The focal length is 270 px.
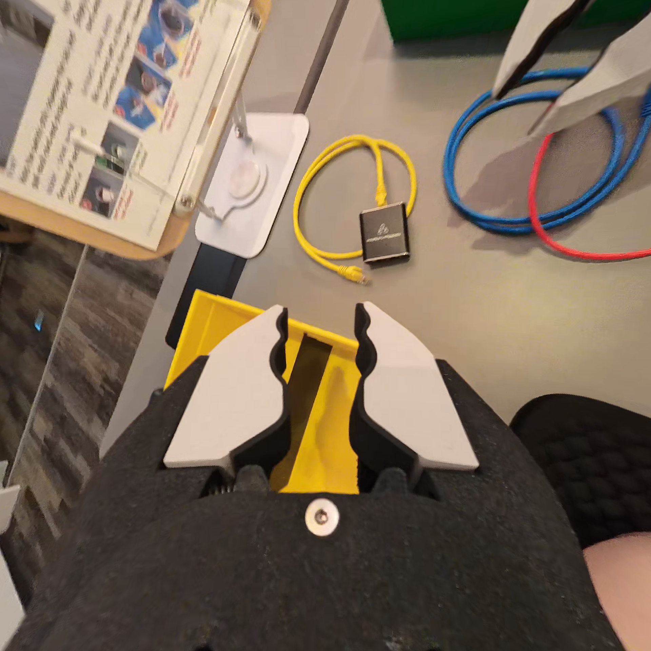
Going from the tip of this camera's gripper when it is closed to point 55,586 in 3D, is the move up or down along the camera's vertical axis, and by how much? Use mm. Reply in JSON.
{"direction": "down", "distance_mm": 51}

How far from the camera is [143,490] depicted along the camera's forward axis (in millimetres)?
56

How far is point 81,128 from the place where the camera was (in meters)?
0.235

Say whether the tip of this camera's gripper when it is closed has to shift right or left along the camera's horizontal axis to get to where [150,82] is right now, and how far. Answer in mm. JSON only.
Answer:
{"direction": "left", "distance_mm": 160}

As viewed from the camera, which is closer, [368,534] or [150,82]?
[368,534]

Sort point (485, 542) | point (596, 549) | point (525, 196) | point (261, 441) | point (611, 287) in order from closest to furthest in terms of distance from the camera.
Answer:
point (485, 542), point (261, 441), point (596, 549), point (611, 287), point (525, 196)

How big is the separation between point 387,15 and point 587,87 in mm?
322

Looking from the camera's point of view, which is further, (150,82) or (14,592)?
(14,592)

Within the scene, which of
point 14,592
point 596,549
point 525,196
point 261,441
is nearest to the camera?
point 261,441

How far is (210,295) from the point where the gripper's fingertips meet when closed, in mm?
211

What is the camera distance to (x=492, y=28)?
298 mm

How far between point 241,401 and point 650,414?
0.322 m

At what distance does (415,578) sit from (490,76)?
44.4 centimetres

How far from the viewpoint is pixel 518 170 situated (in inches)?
11.06

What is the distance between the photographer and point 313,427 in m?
0.341

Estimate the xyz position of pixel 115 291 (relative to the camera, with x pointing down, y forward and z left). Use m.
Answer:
(-0.236, 1.914, 1.474)

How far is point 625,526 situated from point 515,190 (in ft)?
0.983

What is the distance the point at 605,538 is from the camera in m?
0.208

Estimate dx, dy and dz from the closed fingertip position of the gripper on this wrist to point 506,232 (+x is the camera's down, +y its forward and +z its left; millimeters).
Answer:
(-85, 130, -183)

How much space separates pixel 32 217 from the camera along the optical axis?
23.4cm

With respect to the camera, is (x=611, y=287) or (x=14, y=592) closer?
(x=611, y=287)

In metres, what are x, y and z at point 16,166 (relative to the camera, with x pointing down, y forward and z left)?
(-0.128, 0.220, 0.249)

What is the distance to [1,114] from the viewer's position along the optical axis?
20.8 cm

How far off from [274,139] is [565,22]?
37.6cm

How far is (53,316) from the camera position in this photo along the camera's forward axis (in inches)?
91.03

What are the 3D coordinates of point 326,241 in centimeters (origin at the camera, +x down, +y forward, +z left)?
(-11.3, 36.9, -0.1)

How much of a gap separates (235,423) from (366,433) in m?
0.034
